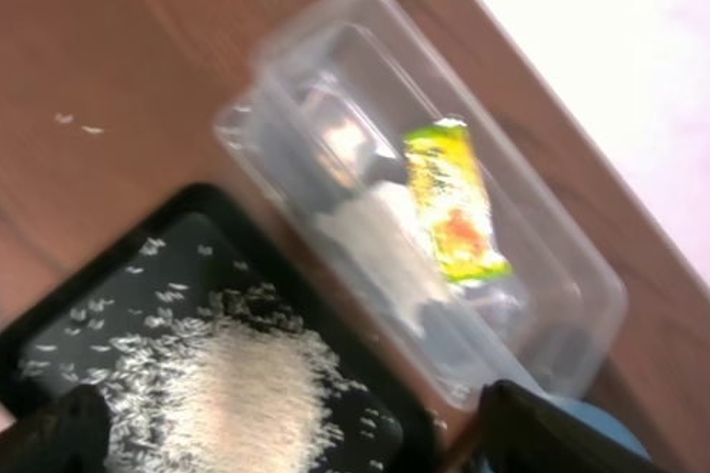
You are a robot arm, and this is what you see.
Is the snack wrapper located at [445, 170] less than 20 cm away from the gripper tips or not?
Nope.
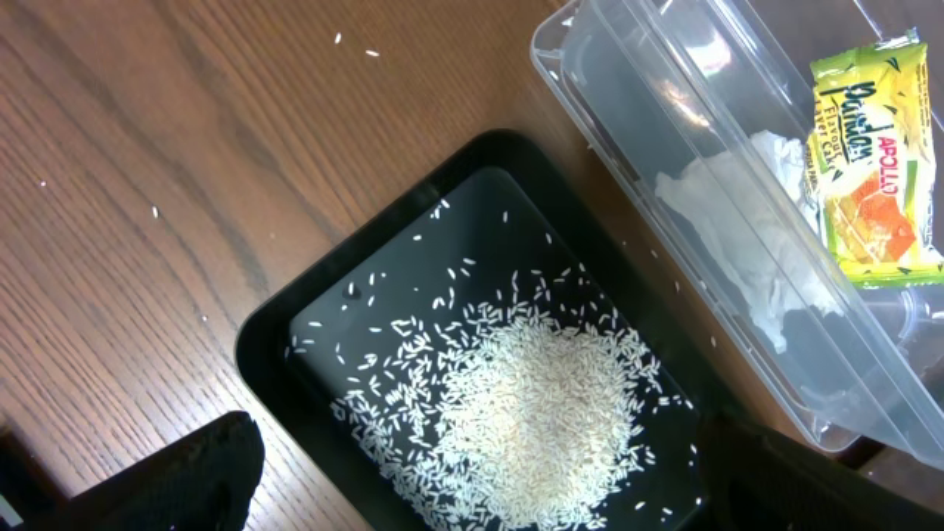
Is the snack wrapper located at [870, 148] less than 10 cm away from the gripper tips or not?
Nope.
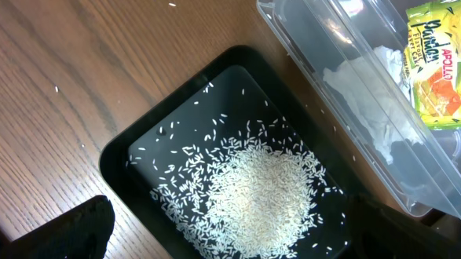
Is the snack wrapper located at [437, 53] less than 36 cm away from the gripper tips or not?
Yep.
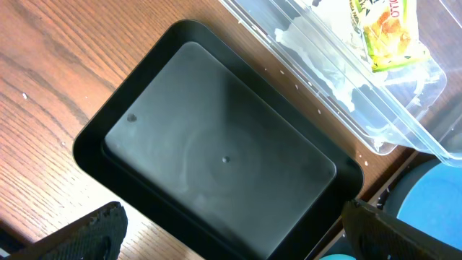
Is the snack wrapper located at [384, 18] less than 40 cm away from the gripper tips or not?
Yep.
